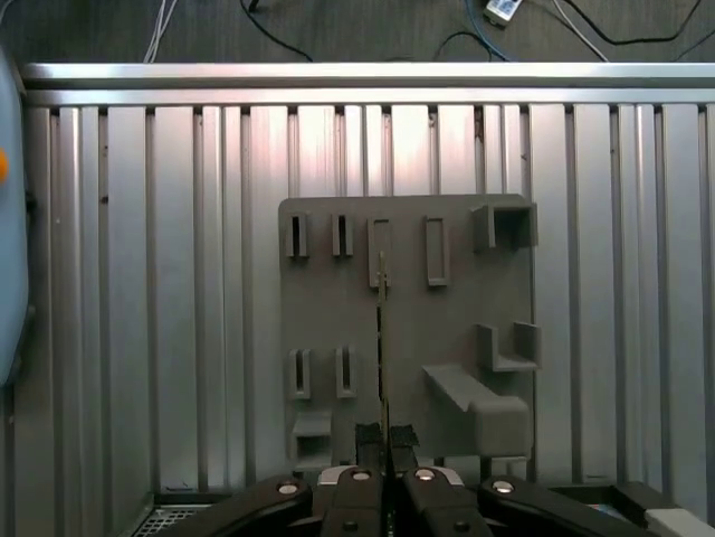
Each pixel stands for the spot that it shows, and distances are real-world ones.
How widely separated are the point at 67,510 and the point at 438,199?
400 mm

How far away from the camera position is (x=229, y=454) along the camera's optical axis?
1.205 ft

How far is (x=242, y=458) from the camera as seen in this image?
0.367 metres

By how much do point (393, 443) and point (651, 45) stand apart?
1.566 metres

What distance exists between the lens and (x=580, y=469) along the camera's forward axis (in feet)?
1.237

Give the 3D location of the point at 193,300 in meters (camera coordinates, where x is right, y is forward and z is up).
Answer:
(-0.135, 0.368, -0.021)

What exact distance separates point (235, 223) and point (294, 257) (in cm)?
5.9

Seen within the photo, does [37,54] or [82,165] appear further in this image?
[37,54]

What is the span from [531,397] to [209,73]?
0.383 meters

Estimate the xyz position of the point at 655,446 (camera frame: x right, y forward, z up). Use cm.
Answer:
(25.8, 37.7, -14.8)

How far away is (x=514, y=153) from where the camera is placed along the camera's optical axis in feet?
1.243

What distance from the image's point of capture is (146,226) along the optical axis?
36.9cm

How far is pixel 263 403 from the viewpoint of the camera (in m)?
0.369

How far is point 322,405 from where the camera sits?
0.364 metres

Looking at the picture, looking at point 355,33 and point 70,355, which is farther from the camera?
point 355,33

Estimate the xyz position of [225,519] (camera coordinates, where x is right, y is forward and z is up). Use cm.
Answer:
(-2.7, 9.0, -5.0)

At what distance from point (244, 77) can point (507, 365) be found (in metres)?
0.316

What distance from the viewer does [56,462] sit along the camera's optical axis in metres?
0.362

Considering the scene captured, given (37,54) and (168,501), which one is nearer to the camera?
(168,501)

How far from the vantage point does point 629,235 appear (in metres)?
0.379

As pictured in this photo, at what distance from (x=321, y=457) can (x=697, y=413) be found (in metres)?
0.325
